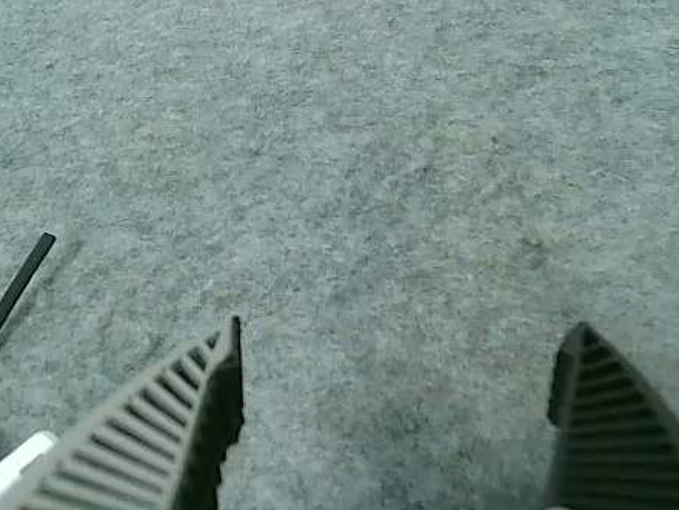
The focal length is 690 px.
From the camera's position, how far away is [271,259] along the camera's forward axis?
0.24 m

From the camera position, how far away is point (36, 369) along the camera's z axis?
0.23m

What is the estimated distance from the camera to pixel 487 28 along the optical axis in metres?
0.31

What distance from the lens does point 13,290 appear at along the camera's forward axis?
0.24m

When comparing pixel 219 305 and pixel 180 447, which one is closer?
pixel 180 447

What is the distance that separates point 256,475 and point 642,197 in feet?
0.52

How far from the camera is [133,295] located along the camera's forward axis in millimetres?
242

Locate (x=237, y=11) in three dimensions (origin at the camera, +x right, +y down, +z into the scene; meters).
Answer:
(-0.051, -0.122, 0.341)

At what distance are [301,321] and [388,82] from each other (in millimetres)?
122

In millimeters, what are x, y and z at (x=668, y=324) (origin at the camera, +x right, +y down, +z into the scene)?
(98, 20, 214)

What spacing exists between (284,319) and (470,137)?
104 millimetres

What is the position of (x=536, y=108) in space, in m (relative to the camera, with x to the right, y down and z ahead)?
(0.078, -0.058, 0.275)

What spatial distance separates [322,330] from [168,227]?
7.6 cm

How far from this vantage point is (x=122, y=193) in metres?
0.27

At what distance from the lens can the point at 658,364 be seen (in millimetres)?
206

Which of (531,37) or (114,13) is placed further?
(114,13)

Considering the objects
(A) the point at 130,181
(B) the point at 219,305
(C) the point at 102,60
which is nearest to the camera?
(B) the point at 219,305

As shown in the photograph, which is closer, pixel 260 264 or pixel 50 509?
pixel 50 509

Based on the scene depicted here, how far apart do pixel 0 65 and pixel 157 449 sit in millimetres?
309

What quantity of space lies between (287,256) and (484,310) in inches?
2.75

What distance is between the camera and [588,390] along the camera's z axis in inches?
4.15

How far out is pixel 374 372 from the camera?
214mm

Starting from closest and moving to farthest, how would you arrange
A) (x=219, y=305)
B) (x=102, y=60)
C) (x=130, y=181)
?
(x=219, y=305) < (x=130, y=181) < (x=102, y=60)
